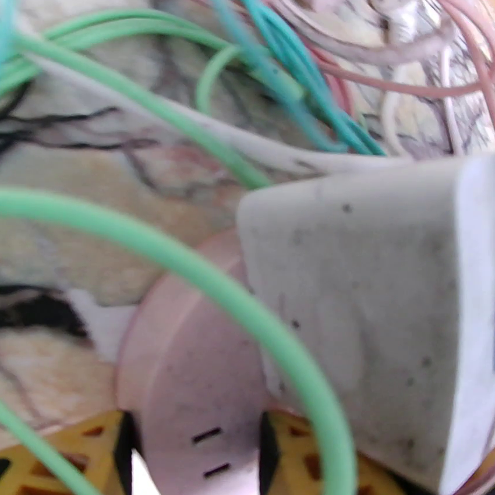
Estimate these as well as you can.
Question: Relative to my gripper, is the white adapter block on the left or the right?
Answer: With the gripper as reference, the white adapter block sits to the right.

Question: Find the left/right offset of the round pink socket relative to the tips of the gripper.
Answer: The arm's lateral step to align the jaws with the round pink socket is 0.002 meters to the right.

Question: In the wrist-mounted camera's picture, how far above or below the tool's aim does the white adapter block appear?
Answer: To bring the jaws onto the white adapter block vertically in the wrist view, the gripper should travel 0.050 meters up.

